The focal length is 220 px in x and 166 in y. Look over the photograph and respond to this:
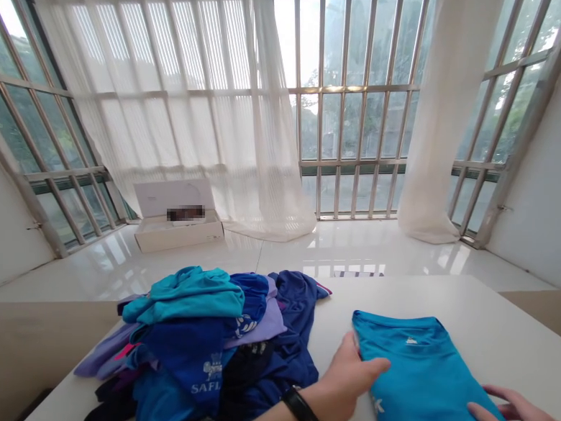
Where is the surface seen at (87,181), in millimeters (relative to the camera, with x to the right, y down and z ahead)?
(-975, -193, 1175)

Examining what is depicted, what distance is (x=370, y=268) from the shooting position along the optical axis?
1449mm

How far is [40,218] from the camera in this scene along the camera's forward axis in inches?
37.58

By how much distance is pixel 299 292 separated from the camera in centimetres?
57.3

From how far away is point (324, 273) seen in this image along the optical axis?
151.8 cm

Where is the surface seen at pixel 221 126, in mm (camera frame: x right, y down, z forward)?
(-271, -510, 1045)

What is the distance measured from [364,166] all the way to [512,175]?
0.569m

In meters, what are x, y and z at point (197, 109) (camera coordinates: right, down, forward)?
(-0.374, -0.607, 1.032)

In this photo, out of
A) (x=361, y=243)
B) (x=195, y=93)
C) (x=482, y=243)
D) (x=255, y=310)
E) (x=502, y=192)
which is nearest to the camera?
(x=255, y=310)

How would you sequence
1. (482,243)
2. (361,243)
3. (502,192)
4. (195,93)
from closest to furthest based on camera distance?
1. (502,192)
2. (482,243)
3. (195,93)
4. (361,243)

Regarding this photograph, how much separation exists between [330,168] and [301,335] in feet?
3.195

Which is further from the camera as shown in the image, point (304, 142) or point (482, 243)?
point (304, 142)

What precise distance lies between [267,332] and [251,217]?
32.75 inches

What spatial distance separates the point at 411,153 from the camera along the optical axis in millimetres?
1018

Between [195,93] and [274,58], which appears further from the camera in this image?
[195,93]

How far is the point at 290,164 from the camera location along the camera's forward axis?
3.528ft

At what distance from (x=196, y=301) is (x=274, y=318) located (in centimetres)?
16.7

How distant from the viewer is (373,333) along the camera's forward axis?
1.375 feet

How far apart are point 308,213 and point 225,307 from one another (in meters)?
0.845

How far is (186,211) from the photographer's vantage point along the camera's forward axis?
120.8cm

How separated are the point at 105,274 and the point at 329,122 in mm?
1614

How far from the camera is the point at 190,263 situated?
1.618 meters

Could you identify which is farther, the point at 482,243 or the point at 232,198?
the point at 232,198
